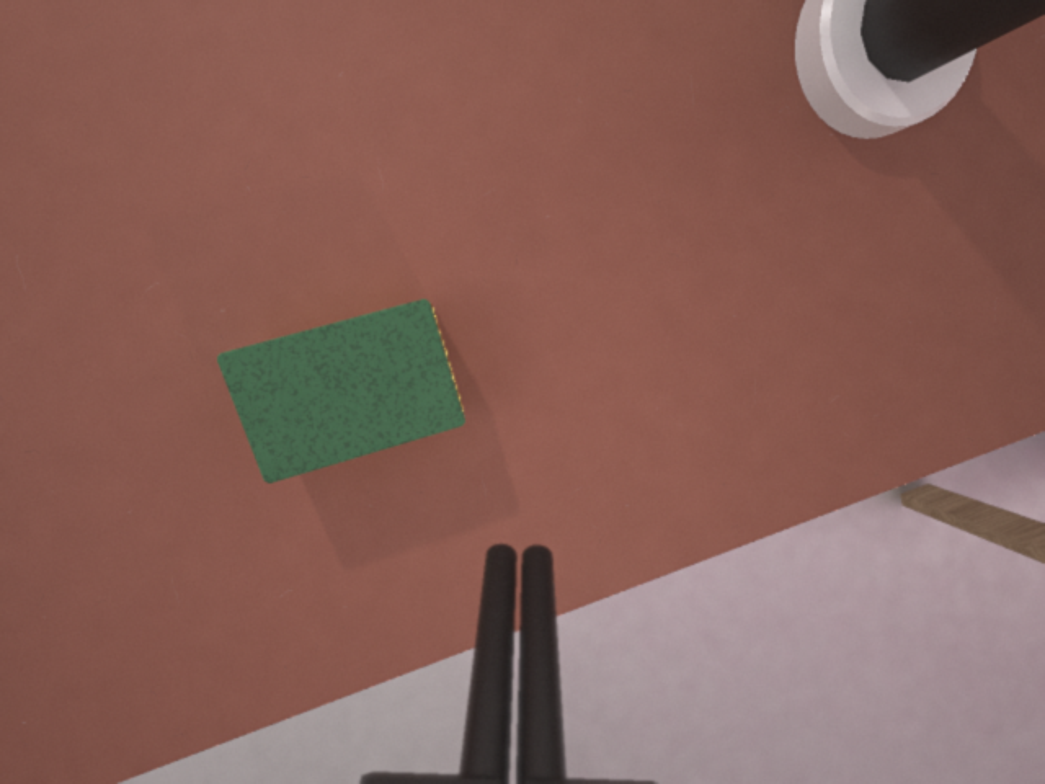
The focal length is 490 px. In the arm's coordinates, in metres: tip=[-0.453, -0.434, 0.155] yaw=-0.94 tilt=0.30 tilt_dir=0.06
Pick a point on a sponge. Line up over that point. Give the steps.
Sponge: at (343, 389)
Spot straight below the gripper: (476, 420)
Offset right in the image ≈ -0.058 m
Offset up in the image ≈ 0.022 m
Image right, in the arm's axes = (cos(yaw), sin(yaw)) = (cos(-0.94), sin(-0.94)) = (0.590, -0.808)
Image up, in the arm's axes = (-sin(yaw), cos(yaw)) = (0.808, 0.590)
Move = offset right × image right + offset up × image up = -0.058 × (0.590, -0.808) + 0.022 × (0.808, 0.590) = (-0.016, 0.060) m
New position = tip + move = (-0.453, -0.434) + (-0.016, 0.060) = (-0.469, -0.374) m
Distance to move = √((-0.016)² + 0.060²) = 0.062 m
Already lined up (within 0.02 m)? 0.062 ≥ 0.02, so no
